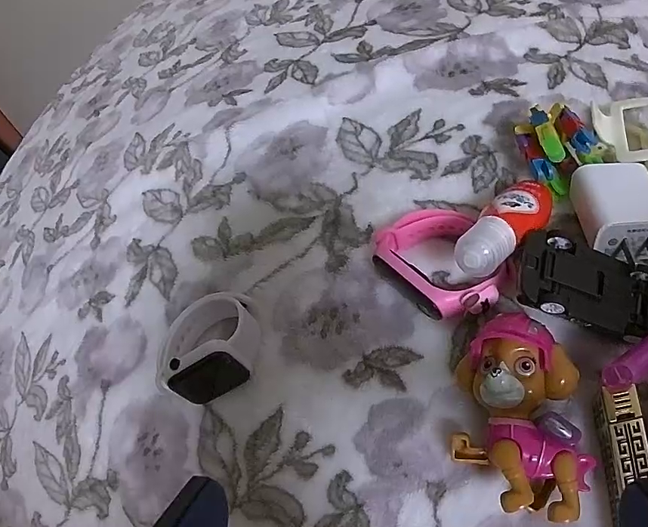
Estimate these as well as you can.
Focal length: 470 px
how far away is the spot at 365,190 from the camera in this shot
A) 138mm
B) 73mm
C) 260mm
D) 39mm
C)
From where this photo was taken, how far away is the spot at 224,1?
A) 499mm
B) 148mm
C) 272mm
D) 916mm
A)
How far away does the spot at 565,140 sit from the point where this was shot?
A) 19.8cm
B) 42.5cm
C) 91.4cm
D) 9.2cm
A)
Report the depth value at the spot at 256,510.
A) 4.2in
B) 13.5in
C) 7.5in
C)
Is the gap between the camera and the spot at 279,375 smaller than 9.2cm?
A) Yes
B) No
B)
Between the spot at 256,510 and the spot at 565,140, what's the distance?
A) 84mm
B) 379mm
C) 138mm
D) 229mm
D)
